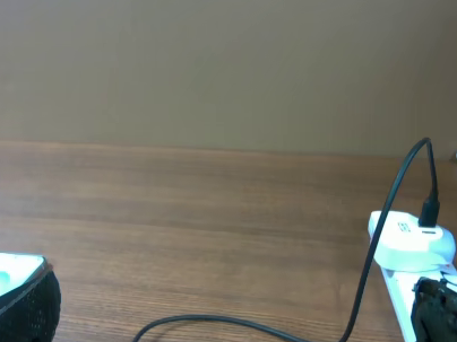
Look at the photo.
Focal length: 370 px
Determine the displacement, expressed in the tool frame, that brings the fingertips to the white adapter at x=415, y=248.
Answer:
right: 6.2 inches, down: 5.2 inches, forward: 7.5 inches
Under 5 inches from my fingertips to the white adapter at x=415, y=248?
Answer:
no
